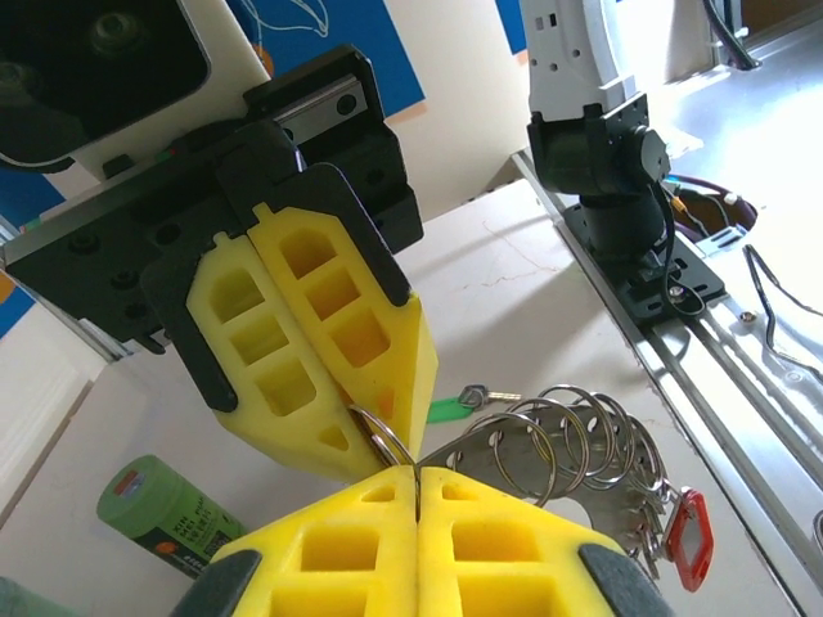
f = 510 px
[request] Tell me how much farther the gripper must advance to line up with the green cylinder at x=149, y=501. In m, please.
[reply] Approx. 0.173m.
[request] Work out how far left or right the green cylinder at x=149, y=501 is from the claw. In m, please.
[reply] 0.177m left.
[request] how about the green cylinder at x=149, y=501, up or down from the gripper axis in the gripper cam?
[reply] Go down to aim at the green cylinder at x=149, y=501.
